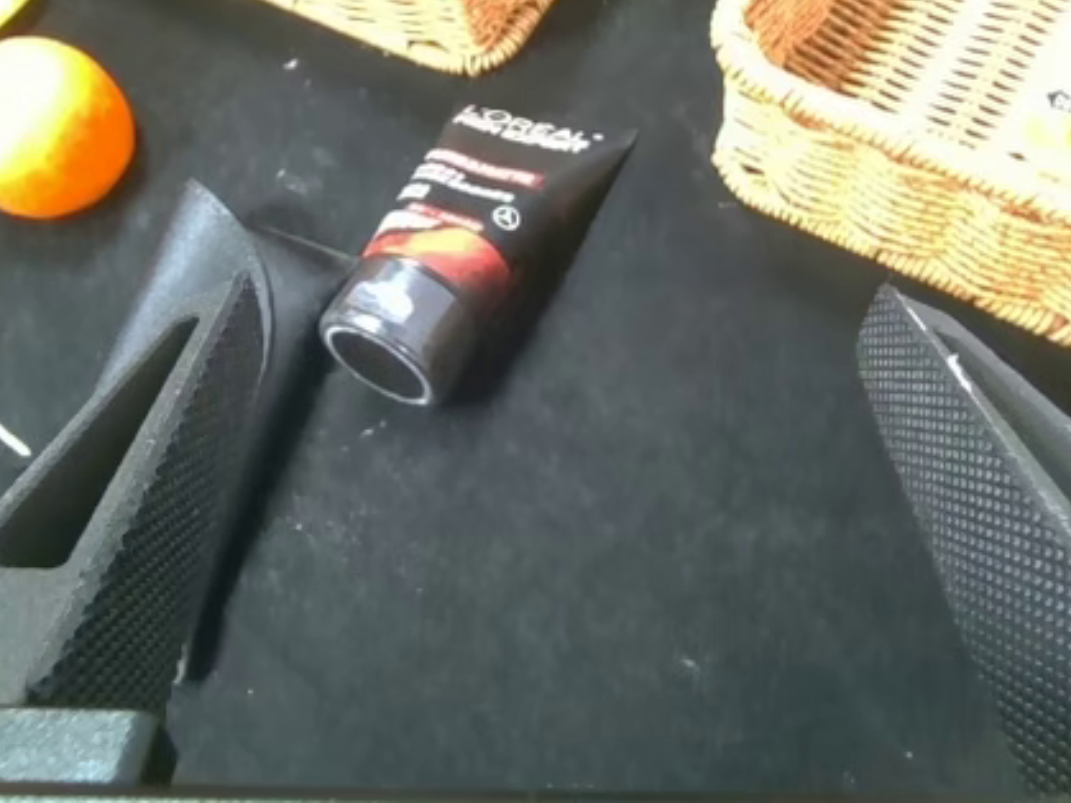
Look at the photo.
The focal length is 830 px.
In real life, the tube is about 123 mm long.
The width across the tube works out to 53 mm.
